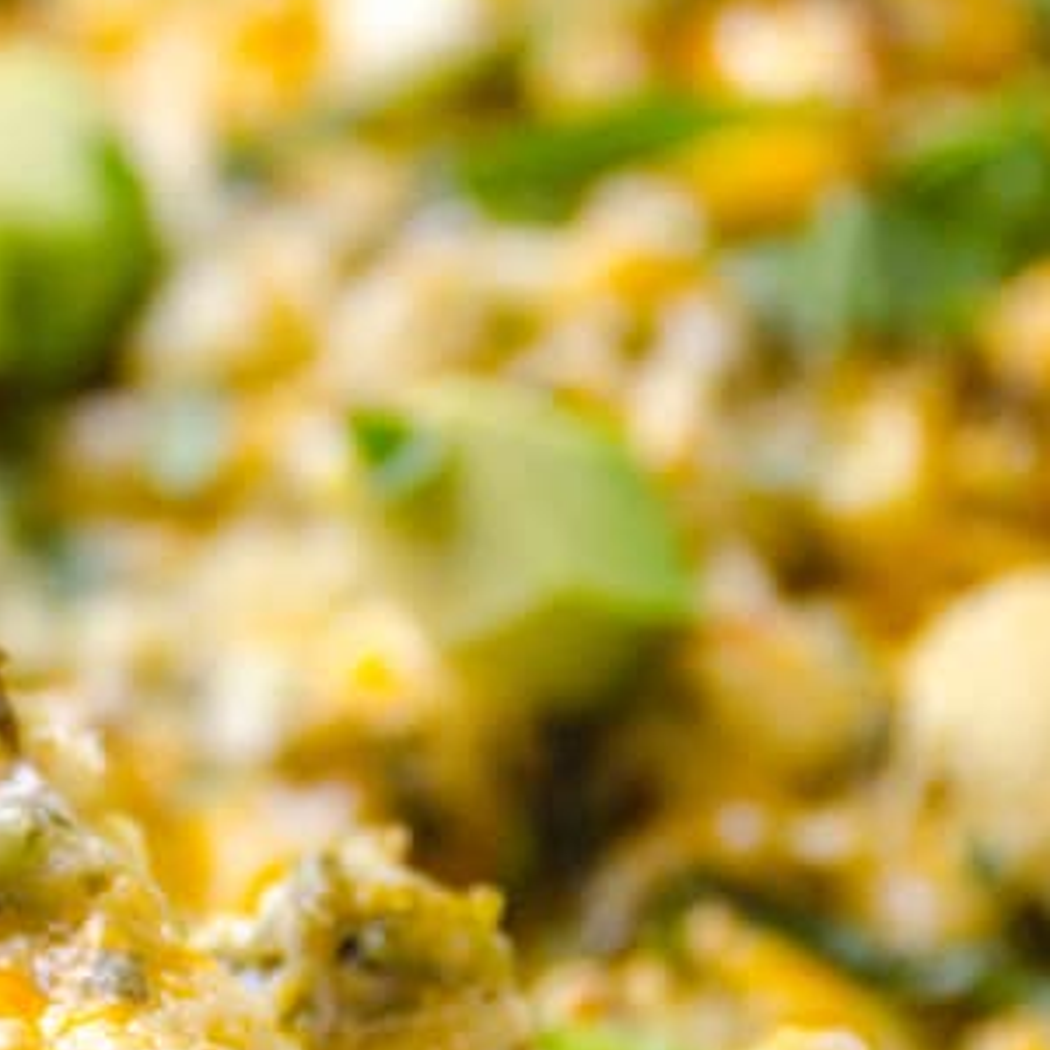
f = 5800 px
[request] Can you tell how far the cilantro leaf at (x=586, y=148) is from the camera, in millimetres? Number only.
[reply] 518
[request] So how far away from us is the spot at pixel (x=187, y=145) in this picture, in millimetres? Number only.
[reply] 541
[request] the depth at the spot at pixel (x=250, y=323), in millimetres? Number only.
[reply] 509
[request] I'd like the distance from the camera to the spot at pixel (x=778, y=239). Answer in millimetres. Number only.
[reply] 511
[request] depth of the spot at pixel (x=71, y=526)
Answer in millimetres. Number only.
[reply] 505
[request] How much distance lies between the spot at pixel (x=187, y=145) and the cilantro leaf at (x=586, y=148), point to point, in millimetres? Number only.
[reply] 42
